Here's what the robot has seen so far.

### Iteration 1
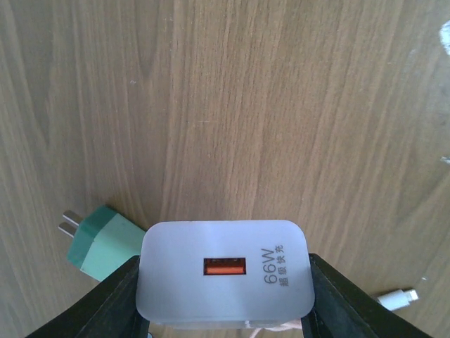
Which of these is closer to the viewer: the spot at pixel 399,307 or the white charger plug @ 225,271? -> the white charger plug @ 225,271
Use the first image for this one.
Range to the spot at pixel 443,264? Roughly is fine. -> around 150 millimetres
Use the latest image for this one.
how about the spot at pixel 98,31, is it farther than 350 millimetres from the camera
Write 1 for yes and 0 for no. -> 0

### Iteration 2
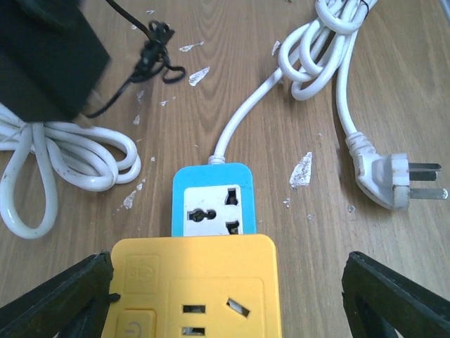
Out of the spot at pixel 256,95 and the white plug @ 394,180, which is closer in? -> the white plug @ 394,180
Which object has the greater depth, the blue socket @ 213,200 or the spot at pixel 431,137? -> the spot at pixel 431,137
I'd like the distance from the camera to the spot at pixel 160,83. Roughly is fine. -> around 234 millimetres
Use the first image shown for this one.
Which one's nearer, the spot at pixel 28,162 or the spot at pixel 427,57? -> the spot at pixel 427,57

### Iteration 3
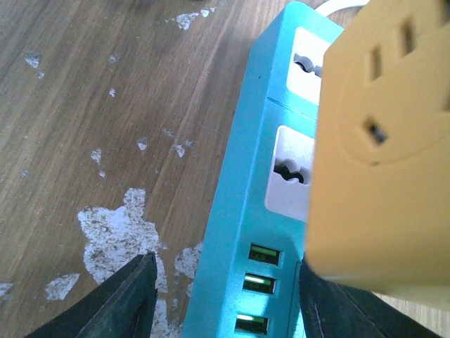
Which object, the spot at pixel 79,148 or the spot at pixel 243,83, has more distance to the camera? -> the spot at pixel 243,83

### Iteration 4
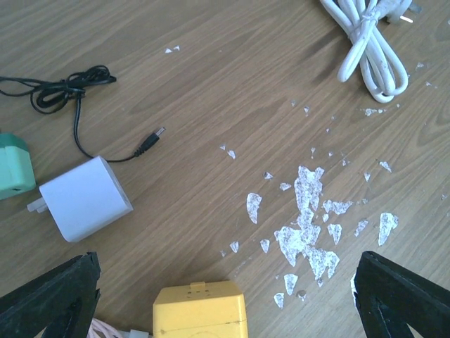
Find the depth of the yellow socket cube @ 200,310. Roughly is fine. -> around 172 millimetres
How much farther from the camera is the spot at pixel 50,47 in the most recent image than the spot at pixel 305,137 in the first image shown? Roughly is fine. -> 125 millimetres
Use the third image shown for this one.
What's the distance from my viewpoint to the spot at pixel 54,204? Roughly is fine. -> around 97 millimetres
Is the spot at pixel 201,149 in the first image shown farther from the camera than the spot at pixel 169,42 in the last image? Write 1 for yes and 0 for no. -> 0
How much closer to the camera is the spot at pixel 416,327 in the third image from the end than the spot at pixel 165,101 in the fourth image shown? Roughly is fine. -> 203 millimetres
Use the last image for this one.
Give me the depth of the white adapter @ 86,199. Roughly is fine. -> around 209 millimetres
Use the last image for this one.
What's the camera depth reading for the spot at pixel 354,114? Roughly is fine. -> around 284 millimetres
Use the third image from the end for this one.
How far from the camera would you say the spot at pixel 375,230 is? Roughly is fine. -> around 174 millimetres
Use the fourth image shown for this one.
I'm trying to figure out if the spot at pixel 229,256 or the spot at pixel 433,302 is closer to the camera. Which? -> the spot at pixel 433,302
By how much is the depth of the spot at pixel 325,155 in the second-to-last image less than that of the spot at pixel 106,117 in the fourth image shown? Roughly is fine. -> 199 millimetres
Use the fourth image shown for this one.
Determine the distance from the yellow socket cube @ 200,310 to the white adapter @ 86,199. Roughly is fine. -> around 117 millimetres
